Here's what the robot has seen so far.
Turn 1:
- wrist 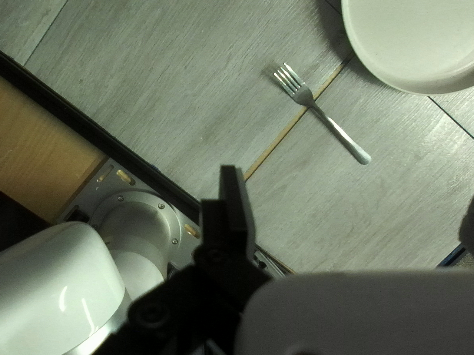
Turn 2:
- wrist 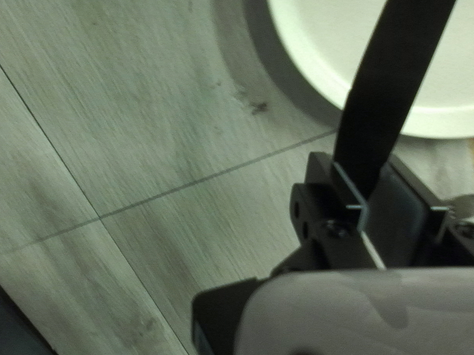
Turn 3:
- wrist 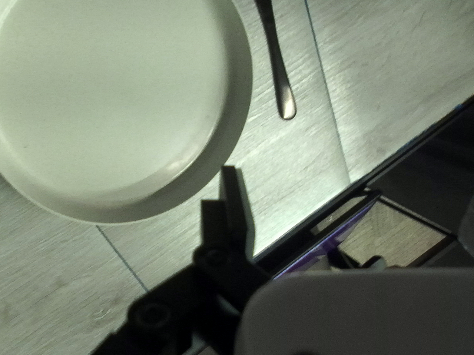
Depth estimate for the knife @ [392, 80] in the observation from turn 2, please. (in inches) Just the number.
5
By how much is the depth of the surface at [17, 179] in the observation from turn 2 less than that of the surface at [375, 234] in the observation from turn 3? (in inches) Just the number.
63
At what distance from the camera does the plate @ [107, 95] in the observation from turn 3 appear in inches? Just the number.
14
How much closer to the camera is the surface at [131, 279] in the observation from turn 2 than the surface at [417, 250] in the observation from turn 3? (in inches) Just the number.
72
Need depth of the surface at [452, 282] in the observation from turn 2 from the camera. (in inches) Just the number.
3
